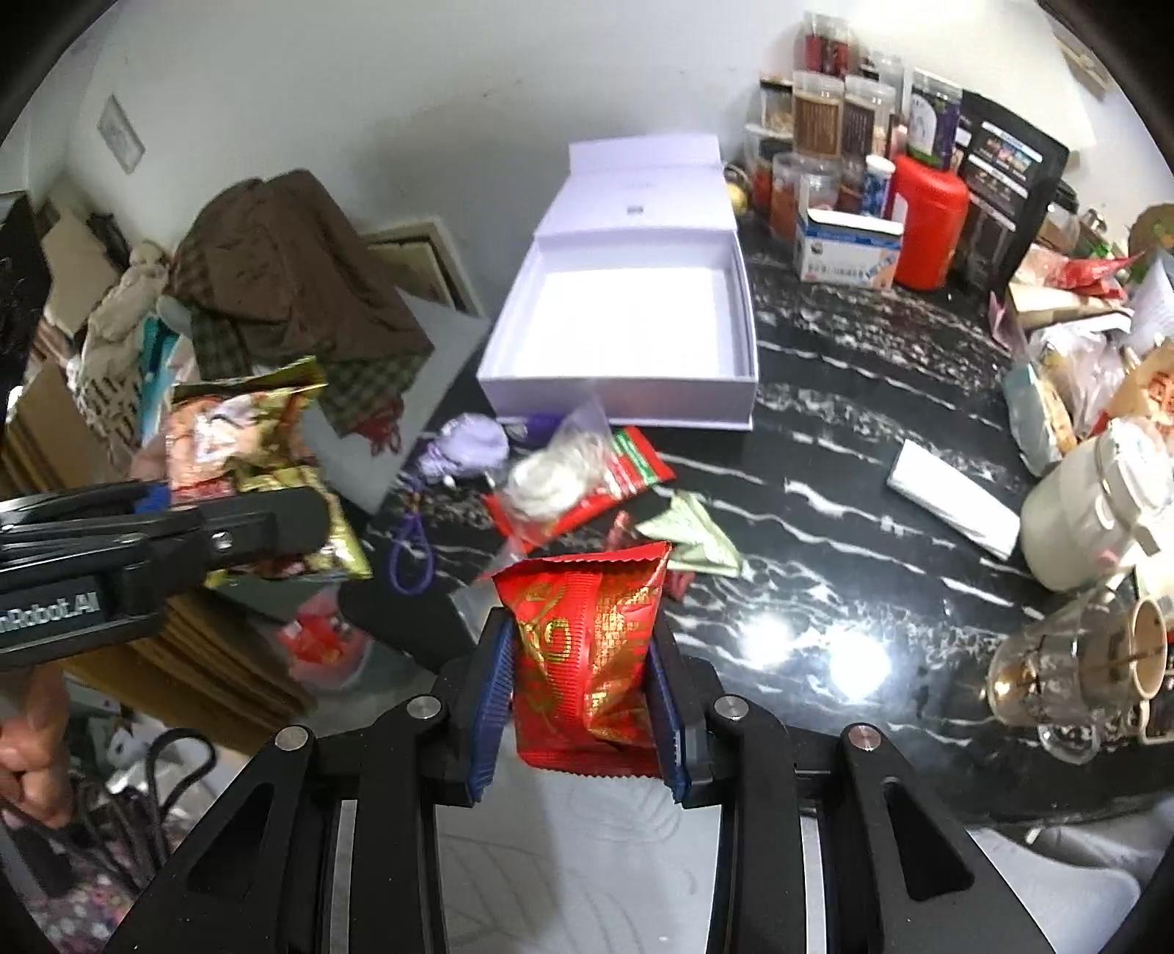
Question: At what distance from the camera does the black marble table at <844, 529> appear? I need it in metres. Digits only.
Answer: 0.295

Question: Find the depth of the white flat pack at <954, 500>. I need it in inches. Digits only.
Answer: 10.3

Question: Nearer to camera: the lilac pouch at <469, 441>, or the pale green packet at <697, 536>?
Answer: pale green packet

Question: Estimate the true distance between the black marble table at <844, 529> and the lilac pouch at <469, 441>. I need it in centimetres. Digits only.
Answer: 30.0

